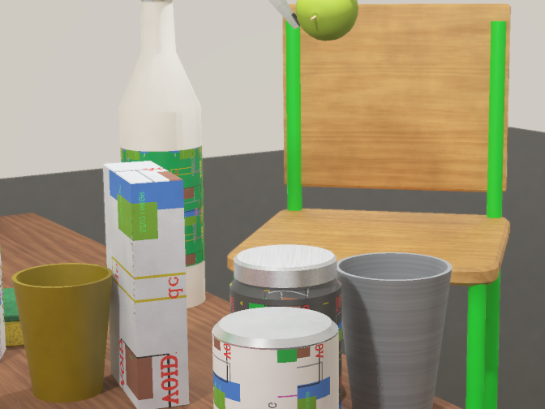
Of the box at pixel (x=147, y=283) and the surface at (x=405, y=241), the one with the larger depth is the surface at (x=405, y=241).
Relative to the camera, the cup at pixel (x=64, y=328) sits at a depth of 88.4cm.
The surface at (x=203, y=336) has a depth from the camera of 105.8cm.
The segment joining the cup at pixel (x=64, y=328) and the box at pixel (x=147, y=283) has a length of 7.3cm.
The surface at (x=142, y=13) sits 111.7cm from the camera.
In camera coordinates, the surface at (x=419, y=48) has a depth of 222.6cm.
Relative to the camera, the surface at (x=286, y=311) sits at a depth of 73.5cm.
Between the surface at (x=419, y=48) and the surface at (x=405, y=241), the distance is 38.8cm.
